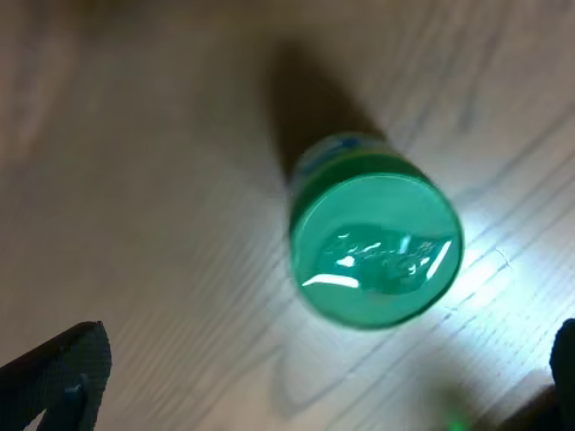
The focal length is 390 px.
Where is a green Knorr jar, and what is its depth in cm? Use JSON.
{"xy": [375, 228], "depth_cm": 13.8}
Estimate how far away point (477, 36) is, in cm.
19.7
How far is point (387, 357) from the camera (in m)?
0.267
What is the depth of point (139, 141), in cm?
19.8
